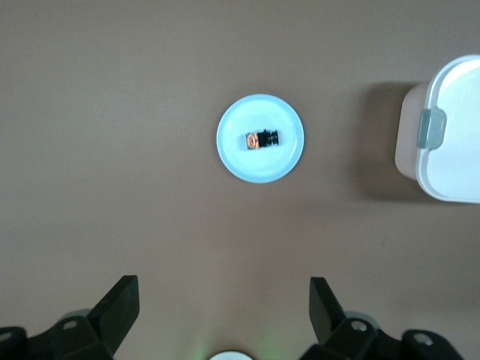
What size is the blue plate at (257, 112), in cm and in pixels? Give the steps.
True size: about 18.5 cm
Edge pixels: (260, 94), (260, 182)
Apparent size = 182 - 94 = 88 px
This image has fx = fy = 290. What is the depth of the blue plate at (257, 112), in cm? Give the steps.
Distance = focal length * true size / apparent size = 290 * 18.5 / 88 = 61.0 cm
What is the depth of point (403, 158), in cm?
57.8
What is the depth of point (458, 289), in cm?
68.5
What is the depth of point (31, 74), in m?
0.620
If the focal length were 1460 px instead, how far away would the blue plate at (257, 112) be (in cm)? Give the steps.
Distance = focal length * true size / apparent size = 1460 * 18.5 / 88 = 306.9 cm
